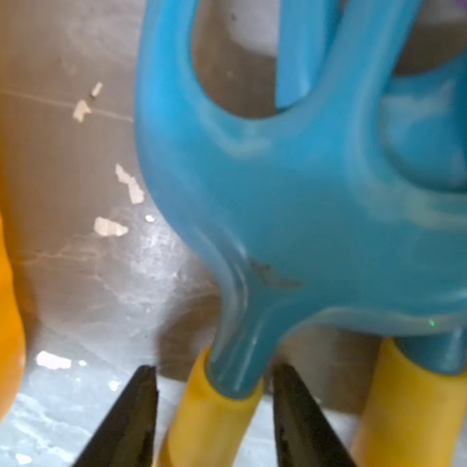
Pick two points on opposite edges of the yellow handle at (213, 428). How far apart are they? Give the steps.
Actual span: about 1.7 cm
Opposite edges: (176, 414), (241, 440)
Span in pixels = sqrt((241 - 176)^2 + (440 - 414)^2) = 70 px
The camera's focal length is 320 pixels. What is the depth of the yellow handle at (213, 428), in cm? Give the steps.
Depth = focal length * actual span / span in pixels = 320 * 1.7 / 70 = 7.8 cm
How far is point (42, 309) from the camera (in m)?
0.096
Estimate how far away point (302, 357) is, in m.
0.088
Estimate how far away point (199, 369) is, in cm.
7.8
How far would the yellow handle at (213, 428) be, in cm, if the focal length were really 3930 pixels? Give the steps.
Depth = focal length * actual span / span in pixels = 3930 * 1.7 / 70 = 95.4 cm
